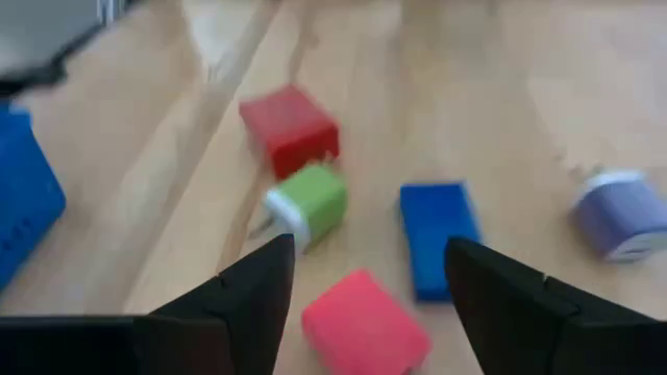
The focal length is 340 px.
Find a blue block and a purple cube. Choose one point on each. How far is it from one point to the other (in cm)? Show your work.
Blue block: pixel (438, 239), depth ≈ 16.1 cm
Purple cube: pixel (622, 213), depth ≈ 15.4 cm
Gap in the image plane ≈ 8.4 cm
Depth gap = 16.1 − 15.4 = 0.7 cm
Distance = √(gap in the image plane² + depth gap²) = √(8.4² + 0.7²) = 8.4 cm
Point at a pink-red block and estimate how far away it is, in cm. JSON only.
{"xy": [365, 328], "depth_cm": 12.1}
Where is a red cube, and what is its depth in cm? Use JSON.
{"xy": [289, 129], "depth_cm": 20.2}
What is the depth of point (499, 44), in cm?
31.7
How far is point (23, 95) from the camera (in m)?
0.289
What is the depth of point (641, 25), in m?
0.331
